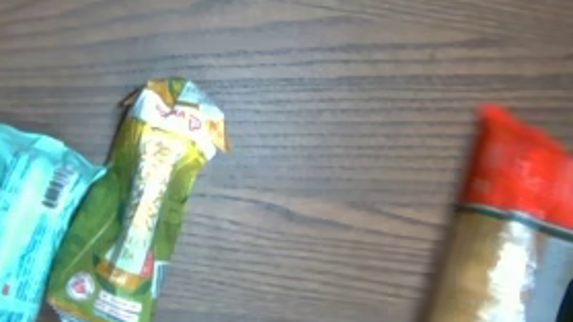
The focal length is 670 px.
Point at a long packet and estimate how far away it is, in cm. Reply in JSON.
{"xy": [116, 253], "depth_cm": 34.8}
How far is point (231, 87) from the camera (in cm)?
41.5
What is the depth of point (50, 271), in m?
0.35
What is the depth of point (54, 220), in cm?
35.4
